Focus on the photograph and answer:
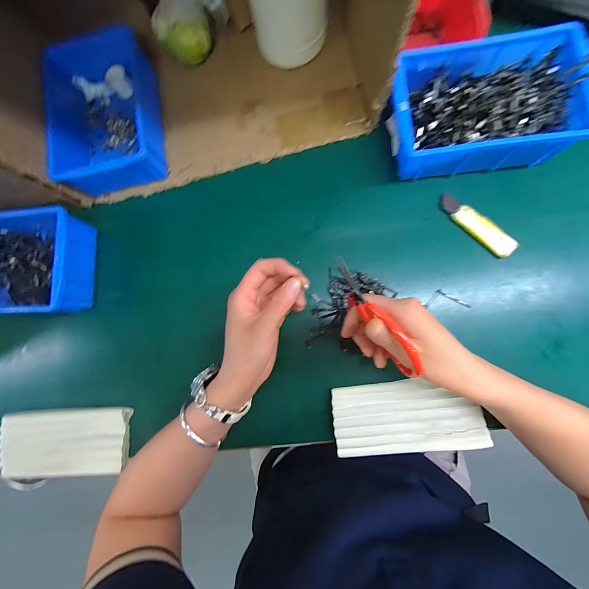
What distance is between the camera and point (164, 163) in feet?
1.263

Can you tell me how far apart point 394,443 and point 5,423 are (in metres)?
0.534

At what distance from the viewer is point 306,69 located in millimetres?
384

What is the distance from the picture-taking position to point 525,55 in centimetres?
31.2

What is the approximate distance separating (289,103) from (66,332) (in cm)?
49.5

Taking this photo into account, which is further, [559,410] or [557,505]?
[557,505]

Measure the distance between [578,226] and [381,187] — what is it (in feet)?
0.800

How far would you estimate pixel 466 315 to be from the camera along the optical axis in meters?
0.325

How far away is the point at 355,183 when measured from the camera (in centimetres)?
37.1

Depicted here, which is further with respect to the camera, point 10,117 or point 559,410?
point 10,117

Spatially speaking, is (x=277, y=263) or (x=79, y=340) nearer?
(x=277, y=263)

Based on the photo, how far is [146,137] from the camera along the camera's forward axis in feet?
1.128

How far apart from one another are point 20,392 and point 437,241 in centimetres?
64.6

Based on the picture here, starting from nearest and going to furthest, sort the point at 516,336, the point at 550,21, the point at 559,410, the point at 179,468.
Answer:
1. the point at 559,410
2. the point at 179,468
3. the point at 516,336
4. the point at 550,21

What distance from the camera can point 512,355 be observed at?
12.37 inches

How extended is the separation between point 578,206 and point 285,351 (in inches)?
16.15

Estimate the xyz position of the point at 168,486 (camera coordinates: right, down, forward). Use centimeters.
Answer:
(-13.7, 21.0, 28.5)

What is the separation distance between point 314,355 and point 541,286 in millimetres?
292

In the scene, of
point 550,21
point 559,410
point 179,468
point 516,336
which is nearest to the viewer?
point 559,410

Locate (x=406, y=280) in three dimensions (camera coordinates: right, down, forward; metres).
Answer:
(0.145, -0.018, 0.338)

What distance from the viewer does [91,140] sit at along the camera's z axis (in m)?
0.409

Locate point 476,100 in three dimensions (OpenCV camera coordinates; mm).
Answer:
(211, -225, 301)

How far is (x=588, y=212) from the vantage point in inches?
12.67
